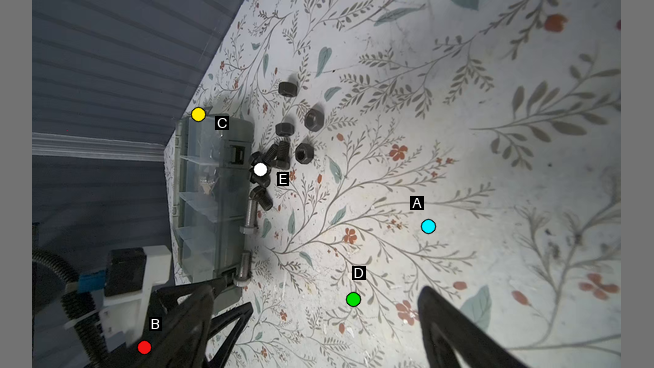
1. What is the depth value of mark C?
50.3 cm.
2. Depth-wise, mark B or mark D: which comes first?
Mark B.
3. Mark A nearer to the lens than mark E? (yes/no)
Yes.
